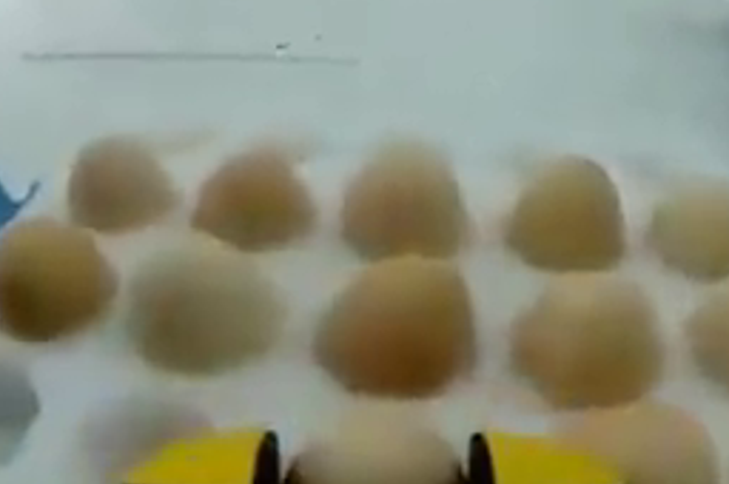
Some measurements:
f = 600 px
What's the camera's distance to the brown egg at pixel (x=397, y=337) (centimetres)?
Answer:
14.3 centimeters
Determine whether the brown egg at pixel (x=397, y=337) is narrower than 6.6 centimeters. Write 1 for yes and 0 for no.
Answer:
1
